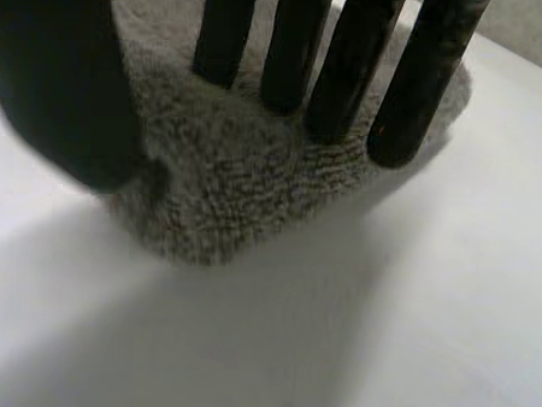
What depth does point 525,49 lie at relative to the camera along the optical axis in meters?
0.581

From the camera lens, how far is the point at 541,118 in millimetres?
473

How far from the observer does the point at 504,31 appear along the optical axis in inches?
23.13

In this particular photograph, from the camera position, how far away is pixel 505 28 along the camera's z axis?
585 millimetres

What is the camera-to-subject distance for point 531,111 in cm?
47.8
